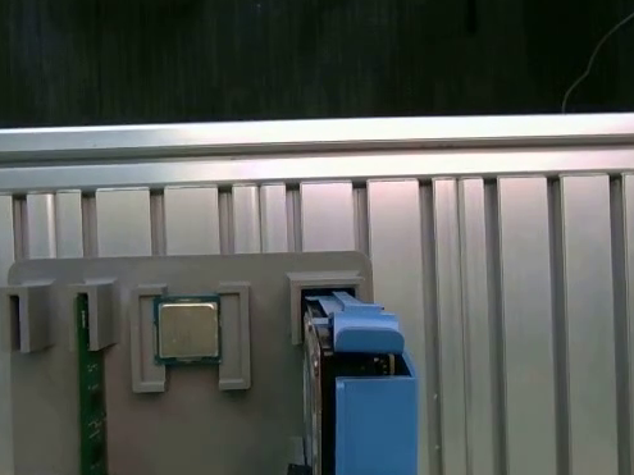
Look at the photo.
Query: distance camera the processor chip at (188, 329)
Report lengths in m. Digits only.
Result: 0.273
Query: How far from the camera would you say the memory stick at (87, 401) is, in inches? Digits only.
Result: 10.3
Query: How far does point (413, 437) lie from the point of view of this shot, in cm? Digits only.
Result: 11.7
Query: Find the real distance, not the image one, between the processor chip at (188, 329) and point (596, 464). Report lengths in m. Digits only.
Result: 0.258
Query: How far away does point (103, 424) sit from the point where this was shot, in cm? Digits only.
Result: 27.8
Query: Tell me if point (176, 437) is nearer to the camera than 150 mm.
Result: Nope
